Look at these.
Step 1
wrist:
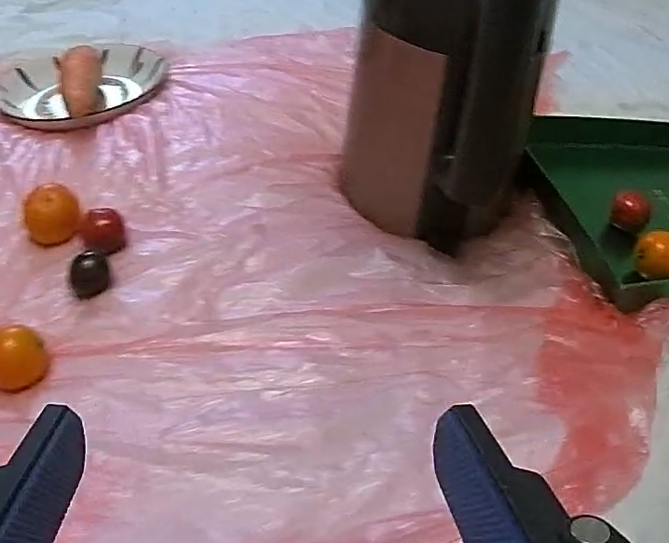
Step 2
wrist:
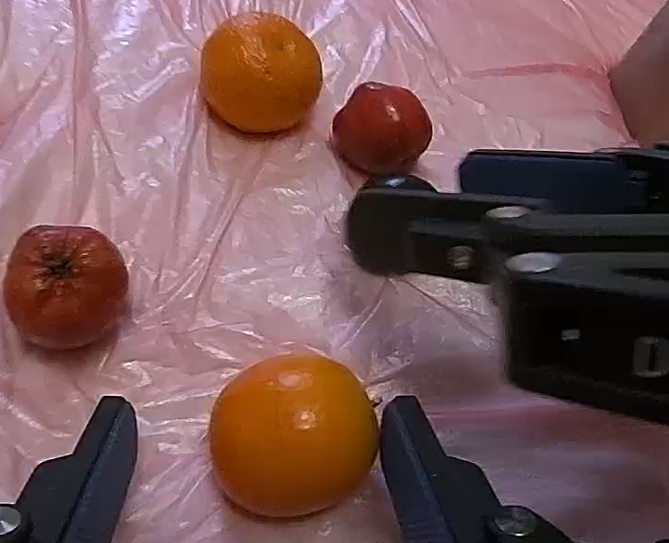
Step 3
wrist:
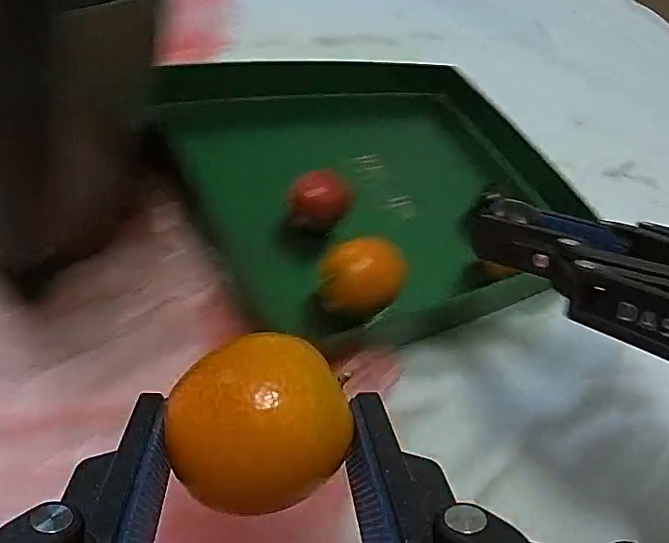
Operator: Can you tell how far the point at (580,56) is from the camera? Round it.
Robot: 0.71 m
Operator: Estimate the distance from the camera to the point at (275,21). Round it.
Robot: 0.48 m
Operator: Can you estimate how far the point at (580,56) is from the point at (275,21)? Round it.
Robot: 0.46 m
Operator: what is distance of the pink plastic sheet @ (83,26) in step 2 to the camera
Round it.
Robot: 0.19 m
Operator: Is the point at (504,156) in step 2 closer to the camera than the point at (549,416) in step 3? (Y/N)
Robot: Y
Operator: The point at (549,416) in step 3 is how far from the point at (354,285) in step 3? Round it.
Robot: 0.12 m
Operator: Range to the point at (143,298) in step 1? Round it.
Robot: 0.33 m
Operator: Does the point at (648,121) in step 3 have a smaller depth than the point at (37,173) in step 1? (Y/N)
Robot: N
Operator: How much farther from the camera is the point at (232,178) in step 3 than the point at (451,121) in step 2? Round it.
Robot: 0.12 m
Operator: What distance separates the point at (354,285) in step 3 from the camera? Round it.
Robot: 0.28 m
